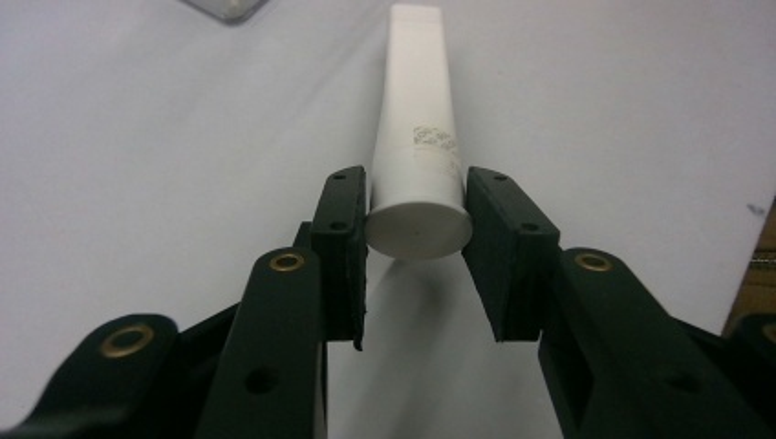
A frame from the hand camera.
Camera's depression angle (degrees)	67°
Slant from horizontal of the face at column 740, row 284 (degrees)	0°
